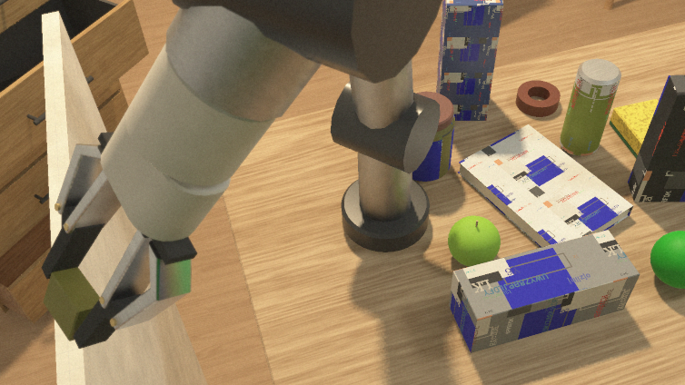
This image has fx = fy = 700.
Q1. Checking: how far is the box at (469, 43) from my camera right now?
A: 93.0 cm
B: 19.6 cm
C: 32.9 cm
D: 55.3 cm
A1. A: 93.0 cm

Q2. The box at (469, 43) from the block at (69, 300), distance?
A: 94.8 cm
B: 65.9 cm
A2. B: 65.9 cm

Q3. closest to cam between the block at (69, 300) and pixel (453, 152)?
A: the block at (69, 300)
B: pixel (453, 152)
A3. A: the block at (69, 300)

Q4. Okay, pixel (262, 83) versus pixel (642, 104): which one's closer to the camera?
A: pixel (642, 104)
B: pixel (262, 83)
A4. B: pixel (262, 83)

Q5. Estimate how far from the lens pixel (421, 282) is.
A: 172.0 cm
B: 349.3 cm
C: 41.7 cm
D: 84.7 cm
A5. D: 84.7 cm

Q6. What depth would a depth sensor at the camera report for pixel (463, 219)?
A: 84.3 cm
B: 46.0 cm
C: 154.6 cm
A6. A: 84.3 cm

